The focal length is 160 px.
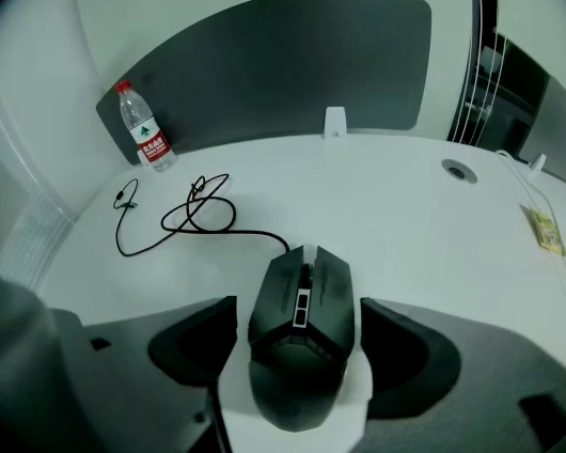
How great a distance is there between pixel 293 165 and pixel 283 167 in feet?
0.051

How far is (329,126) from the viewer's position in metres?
0.254

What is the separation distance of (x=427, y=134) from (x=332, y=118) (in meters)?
0.211

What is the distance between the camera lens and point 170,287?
0.159 metres

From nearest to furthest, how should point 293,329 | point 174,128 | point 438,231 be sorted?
point 293,329 < point 438,231 < point 174,128

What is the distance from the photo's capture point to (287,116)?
265mm

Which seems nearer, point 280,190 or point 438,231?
point 438,231

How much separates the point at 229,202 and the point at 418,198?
250 mm

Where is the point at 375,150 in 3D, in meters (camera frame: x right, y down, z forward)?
(0.155, -0.129, 0.231)

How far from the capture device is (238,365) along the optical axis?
0.107 m

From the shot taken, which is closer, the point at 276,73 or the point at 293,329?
the point at 293,329

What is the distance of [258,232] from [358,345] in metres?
0.144

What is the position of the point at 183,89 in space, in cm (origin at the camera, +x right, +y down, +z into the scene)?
(-20.3, -26.9, 23.1)

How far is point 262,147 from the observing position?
11.52 inches

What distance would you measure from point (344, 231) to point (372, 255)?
0.037m

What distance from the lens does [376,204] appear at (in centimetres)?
17.0

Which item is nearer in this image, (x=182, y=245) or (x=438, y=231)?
(x=438, y=231)

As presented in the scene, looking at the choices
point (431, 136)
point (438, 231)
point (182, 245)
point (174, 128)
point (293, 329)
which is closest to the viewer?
point (293, 329)

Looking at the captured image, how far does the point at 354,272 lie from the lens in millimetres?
134

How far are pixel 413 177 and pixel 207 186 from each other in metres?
0.320

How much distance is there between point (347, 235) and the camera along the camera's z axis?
0.156 meters

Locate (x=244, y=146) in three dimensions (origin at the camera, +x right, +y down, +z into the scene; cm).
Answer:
(-8.3, -16.6, 31.2)

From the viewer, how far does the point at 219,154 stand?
31.6cm
